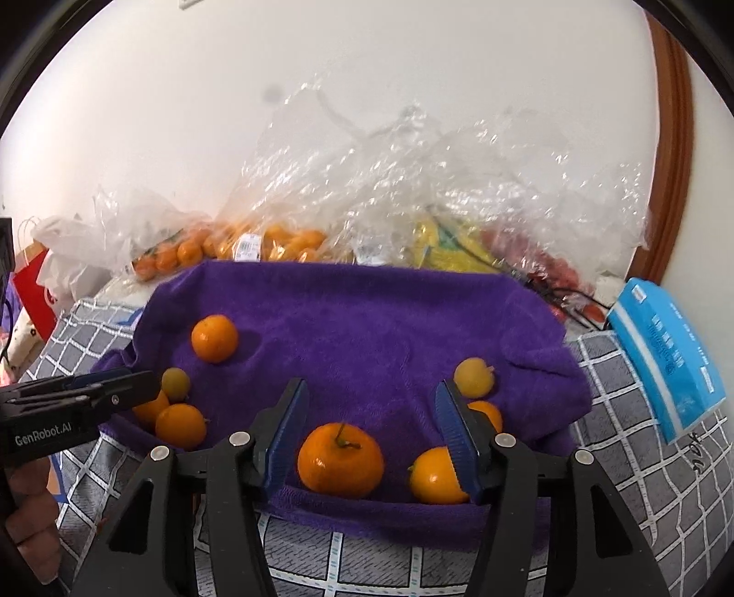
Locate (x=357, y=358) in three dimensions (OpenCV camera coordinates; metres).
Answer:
(-0.012, 0.035, 0.215)

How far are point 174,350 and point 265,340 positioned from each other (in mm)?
94

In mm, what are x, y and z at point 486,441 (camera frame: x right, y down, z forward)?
(34, 38, 73)

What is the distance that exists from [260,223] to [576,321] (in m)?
0.38

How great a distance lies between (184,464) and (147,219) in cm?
34.9

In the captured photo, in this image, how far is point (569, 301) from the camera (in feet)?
0.81

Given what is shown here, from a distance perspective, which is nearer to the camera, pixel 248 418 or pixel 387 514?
pixel 387 514

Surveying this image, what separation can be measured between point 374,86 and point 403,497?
16.36 inches

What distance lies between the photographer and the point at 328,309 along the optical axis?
260 mm

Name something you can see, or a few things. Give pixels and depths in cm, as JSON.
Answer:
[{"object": "purple towel", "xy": [367, 322], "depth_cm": 24.7}, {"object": "stemmed orange", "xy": [341, 460], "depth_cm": 11.7}]

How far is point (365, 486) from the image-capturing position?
11.5 centimetres

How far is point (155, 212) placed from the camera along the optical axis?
271mm

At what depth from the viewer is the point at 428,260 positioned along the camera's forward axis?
0.923 feet

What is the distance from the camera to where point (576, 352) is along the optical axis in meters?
0.21

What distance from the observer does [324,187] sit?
311mm

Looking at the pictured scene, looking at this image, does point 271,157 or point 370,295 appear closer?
point 370,295

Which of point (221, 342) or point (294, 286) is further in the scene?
point (294, 286)

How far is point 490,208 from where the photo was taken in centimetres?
24.1
